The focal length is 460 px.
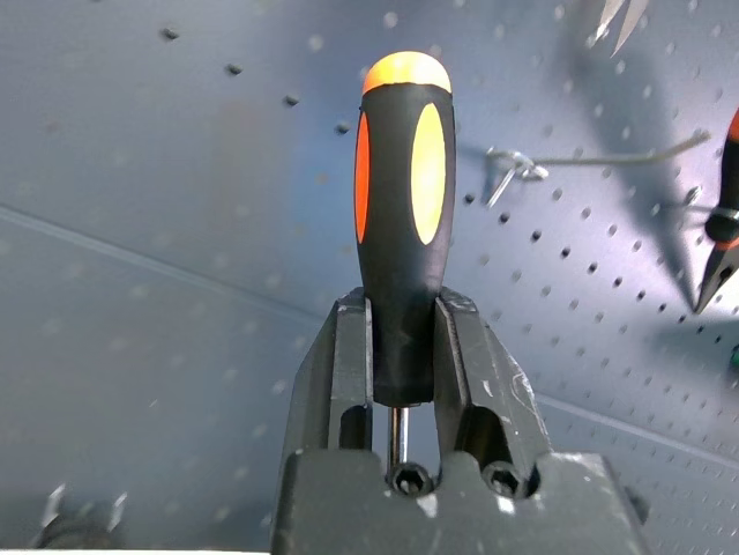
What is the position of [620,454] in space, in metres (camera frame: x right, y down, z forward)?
(0.185, 0.128, 0.327)

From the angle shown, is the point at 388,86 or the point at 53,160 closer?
the point at 388,86

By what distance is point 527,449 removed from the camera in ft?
0.236

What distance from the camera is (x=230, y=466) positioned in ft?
0.723

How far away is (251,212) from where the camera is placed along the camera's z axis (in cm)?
19.4

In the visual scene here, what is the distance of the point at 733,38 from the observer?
0.875 ft

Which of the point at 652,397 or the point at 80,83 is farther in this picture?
the point at 652,397

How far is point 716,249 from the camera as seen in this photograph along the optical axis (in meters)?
0.296

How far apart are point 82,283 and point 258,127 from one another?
0.304 ft

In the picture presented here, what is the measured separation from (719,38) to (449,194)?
0.263 m

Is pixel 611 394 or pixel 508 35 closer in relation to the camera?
pixel 508 35

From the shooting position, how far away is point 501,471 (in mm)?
64

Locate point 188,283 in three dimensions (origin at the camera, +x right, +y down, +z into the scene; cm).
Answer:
(-7.5, 0.2, 19.1)

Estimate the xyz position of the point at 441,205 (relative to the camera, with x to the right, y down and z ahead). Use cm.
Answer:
(1.9, -1.9, 11.5)

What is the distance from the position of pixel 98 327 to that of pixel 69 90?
0.089 meters

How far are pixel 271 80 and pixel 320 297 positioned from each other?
0.096 meters

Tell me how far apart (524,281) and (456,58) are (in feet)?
0.403

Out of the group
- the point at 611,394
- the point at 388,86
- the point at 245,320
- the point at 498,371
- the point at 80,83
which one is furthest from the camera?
the point at 611,394

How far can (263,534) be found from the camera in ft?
0.778

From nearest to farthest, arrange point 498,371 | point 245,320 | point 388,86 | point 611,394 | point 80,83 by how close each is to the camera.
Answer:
point 498,371
point 388,86
point 80,83
point 245,320
point 611,394

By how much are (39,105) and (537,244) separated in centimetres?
23.3

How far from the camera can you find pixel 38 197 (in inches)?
6.50

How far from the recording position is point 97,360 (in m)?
0.187
